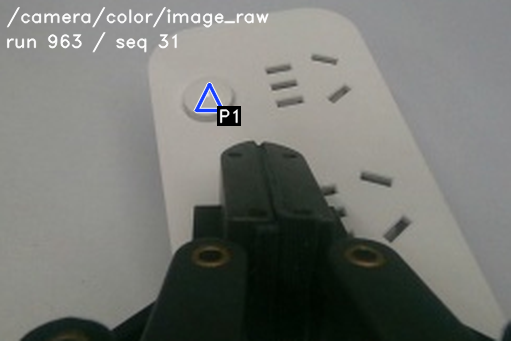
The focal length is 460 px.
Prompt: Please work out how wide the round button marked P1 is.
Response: roughly 1.4 cm

